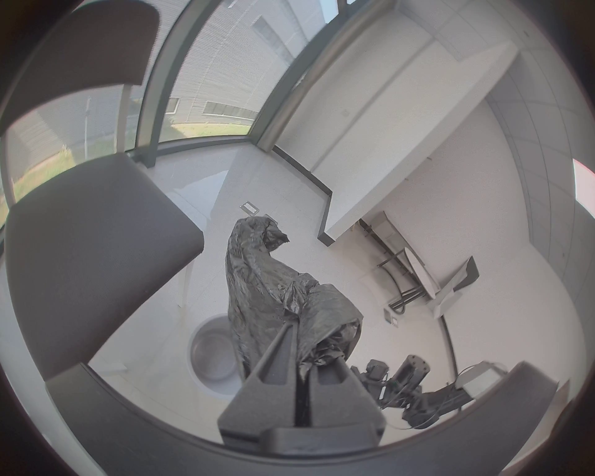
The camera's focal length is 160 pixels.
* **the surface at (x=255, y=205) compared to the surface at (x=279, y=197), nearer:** surface at (x=255, y=205)
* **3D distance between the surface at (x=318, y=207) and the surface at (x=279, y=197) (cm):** 58
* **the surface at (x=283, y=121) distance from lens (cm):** 171
